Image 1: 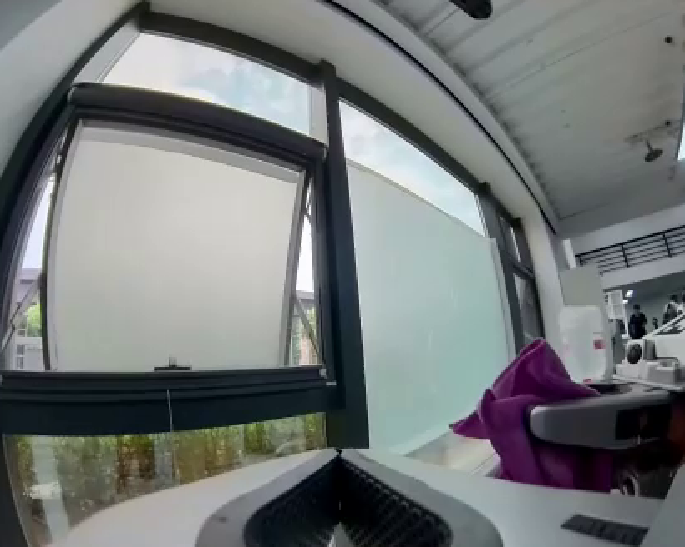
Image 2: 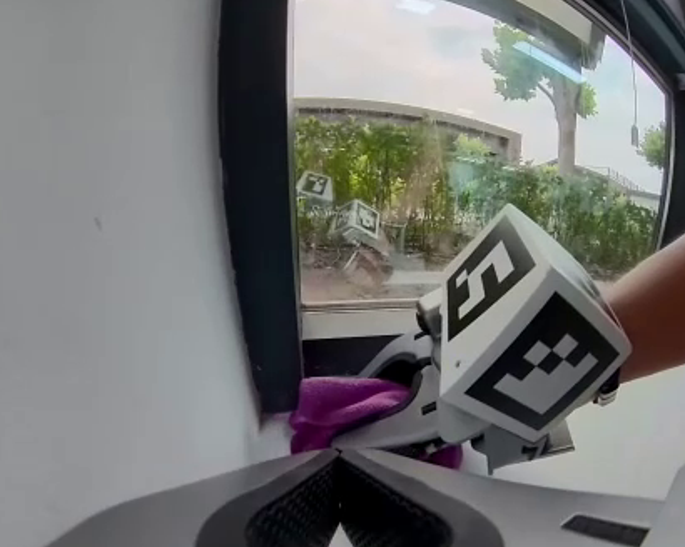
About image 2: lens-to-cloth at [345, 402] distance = 16.5 cm.
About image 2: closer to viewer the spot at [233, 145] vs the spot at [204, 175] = The spot at [204, 175].
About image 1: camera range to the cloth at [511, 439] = 12.1 cm.
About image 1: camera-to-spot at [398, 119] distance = 158.8 cm.
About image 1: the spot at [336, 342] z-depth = 69.1 cm.
